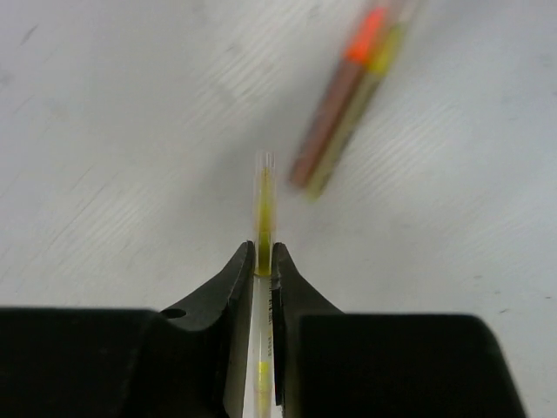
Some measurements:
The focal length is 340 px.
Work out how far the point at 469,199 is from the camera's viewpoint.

20.7 centimetres

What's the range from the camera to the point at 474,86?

17.9 centimetres

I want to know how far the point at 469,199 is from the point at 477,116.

5.0 centimetres

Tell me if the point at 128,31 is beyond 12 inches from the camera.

no

